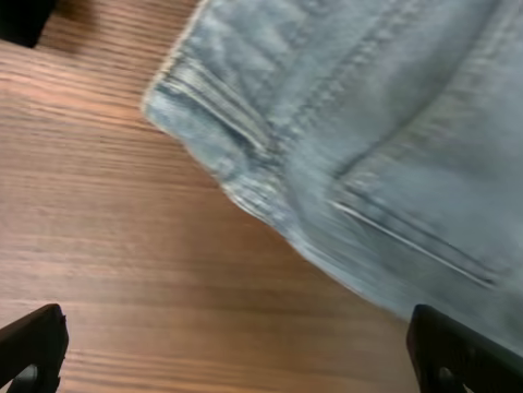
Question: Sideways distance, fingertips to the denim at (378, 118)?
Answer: Right 6.4 centimetres.

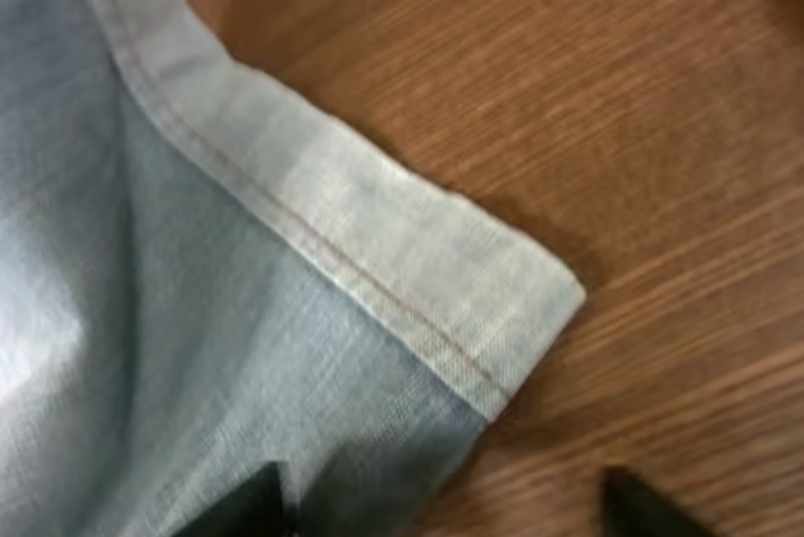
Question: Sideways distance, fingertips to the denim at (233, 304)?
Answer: Left 5.7 centimetres.

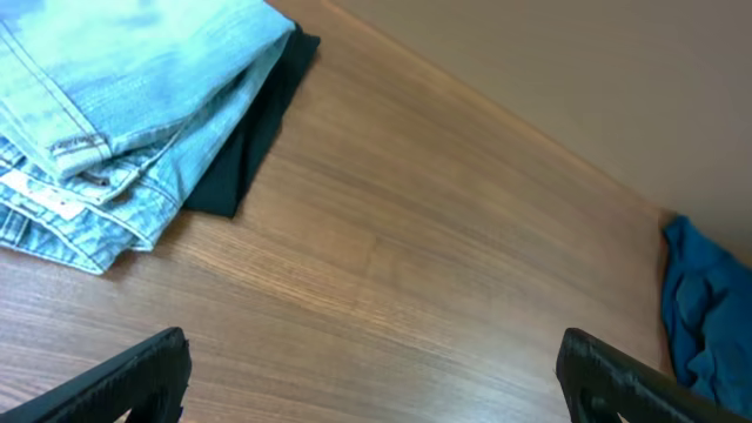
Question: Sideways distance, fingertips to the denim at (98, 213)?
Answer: Left 20.6 centimetres.

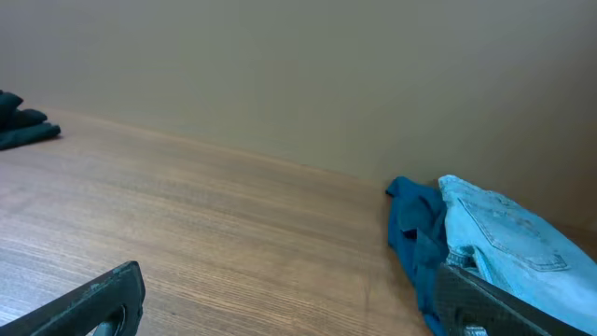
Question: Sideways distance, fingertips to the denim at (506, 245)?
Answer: Right 28.2 centimetres.

